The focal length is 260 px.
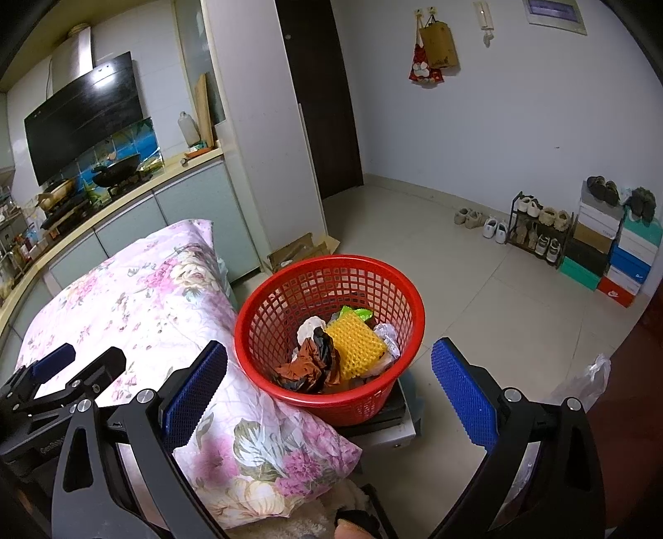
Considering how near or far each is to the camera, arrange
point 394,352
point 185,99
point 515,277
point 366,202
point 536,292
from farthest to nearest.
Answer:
point 366,202, point 185,99, point 515,277, point 536,292, point 394,352

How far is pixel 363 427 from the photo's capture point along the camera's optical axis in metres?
0.372

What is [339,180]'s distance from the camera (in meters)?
2.299

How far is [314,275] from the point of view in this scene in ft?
1.152

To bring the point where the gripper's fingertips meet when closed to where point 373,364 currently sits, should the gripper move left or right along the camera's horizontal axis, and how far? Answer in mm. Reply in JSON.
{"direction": "right", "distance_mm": 51}

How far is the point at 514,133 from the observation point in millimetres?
1080

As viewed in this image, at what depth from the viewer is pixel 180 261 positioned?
0.384 metres

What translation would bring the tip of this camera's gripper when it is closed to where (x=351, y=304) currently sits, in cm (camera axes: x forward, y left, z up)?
(24.2, -3.1, -0.9)

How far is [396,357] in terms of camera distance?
29.7cm

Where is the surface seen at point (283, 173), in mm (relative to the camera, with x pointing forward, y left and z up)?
(1039, 198, 428)

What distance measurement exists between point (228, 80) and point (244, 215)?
2.327 feet

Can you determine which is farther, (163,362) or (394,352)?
(394,352)

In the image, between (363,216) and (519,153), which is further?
(363,216)

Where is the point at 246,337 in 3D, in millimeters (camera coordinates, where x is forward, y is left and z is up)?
(268, 92, -72)

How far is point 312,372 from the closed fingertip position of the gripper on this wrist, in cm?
14.0

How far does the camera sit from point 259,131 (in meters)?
0.886

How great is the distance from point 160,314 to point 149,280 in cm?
11.5

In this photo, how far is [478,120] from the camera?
4.045 feet

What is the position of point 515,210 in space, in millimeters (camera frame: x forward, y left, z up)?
(1245, -1160, 385)

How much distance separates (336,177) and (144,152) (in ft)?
5.446

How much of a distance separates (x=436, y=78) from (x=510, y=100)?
0.528 meters

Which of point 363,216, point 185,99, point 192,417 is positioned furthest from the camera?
point 363,216

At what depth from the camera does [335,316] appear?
36.6 centimetres

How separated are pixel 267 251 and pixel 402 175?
147.6cm

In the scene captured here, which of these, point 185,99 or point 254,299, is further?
point 185,99

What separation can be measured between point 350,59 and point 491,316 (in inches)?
88.02

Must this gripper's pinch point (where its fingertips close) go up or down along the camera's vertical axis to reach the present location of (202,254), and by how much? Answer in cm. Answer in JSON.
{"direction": "up", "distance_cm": 7.0}
